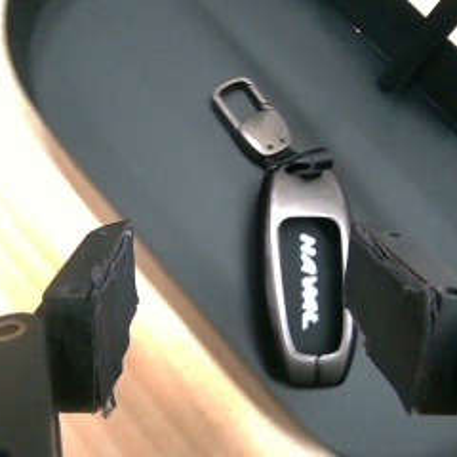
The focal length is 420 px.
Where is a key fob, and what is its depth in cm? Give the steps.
Location: (307, 223)
Opposite edges: (303, 178), (314, 385)
Size in the image = sqrt((314 - 303)**2 + (385 - 178)**2) = 207 px
True size ~ 8.4 cm
Distance from the camera = focal length * true size / size in the image = 420 * 8.4 / 207 = 17.0 cm
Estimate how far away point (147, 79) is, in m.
0.196
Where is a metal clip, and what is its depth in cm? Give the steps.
Location: (263, 132)
Opposite edges: (234, 130), (271, 105)
Size in the image = sqrt((271 - 234)**2 + (130 - 105)**2) = 45 px
True size ~ 2.1 cm
Distance from the camera = focal length * true size / size in the image = 420 * 2.1 / 45 = 19.6 cm
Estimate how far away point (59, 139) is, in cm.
18.6
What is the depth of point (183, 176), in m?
0.185
